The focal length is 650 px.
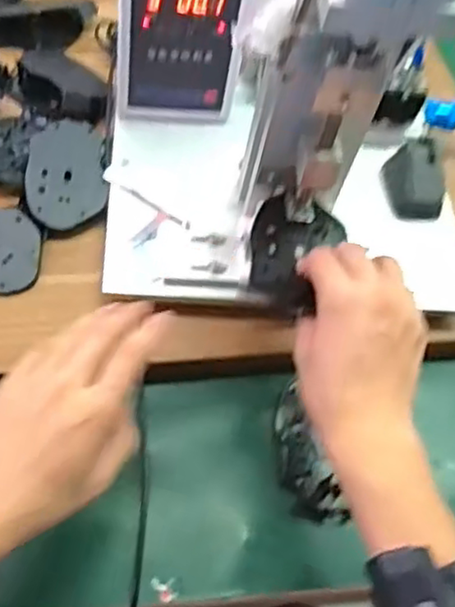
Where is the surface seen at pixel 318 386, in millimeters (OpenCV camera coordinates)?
(55, 54, 423)

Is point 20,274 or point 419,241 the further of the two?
point 419,241

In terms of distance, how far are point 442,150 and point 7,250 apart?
0.418 metres

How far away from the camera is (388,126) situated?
0.652m

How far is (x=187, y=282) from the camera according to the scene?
53.4 cm

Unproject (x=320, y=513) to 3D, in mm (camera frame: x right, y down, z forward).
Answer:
(69, 161, 500)

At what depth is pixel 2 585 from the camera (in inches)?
18.09

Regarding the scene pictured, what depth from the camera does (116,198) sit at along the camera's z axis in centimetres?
57.8

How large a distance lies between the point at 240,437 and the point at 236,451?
0.013 metres

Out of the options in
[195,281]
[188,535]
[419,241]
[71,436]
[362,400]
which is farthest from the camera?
[419,241]

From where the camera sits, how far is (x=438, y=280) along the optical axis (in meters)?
0.572

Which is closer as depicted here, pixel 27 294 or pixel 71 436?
pixel 71 436

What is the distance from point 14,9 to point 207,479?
22.49 inches

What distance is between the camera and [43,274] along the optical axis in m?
0.547

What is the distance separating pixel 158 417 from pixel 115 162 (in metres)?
0.246

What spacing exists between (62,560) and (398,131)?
484 mm

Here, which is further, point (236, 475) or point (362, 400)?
point (236, 475)

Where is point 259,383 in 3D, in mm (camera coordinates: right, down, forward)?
(24, 68, 542)

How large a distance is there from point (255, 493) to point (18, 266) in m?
0.272

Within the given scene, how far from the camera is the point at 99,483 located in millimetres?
387

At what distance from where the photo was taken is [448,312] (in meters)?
0.566

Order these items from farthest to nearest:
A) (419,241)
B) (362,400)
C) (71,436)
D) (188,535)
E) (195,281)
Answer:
(419,241)
(195,281)
(188,535)
(362,400)
(71,436)

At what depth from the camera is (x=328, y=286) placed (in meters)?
0.438
